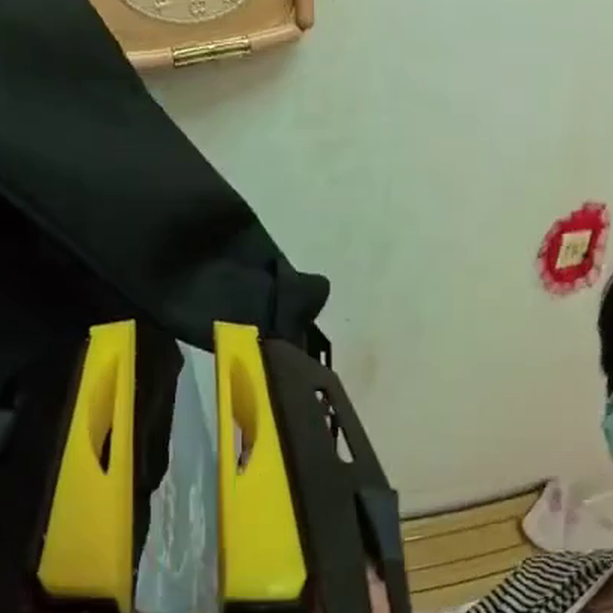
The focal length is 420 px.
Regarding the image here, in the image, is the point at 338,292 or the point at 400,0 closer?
the point at 400,0

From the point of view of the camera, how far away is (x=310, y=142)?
812 millimetres

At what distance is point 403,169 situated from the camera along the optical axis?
88.7 cm

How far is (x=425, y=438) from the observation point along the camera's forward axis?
5.114 feet

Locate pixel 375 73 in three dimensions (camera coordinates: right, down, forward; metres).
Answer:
(0.152, -0.432, 0.751)

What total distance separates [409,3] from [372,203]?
41.1 cm

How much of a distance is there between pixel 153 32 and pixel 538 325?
1.27m

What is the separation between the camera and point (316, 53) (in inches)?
27.79

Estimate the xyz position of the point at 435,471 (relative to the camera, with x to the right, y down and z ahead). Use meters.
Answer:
(0.588, 0.681, 1.750)

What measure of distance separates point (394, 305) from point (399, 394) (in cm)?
37.4

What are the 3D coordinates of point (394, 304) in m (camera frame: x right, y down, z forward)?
(0.230, -0.008, 1.114)

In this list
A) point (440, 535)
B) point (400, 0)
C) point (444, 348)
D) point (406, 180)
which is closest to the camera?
point (400, 0)

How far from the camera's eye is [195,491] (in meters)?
0.96

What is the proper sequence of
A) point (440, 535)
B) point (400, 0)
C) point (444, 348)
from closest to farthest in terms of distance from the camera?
point (400, 0), point (444, 348), point (440, 535)

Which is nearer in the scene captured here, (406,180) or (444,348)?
(406,180)

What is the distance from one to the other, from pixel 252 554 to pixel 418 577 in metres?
2.16

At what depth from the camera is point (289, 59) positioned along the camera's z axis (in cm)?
70.4

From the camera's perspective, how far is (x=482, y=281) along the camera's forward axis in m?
1.12

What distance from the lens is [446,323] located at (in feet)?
3.92

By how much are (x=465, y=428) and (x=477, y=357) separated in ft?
1.30

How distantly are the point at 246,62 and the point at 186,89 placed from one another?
0.12m

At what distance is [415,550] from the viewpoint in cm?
186.5
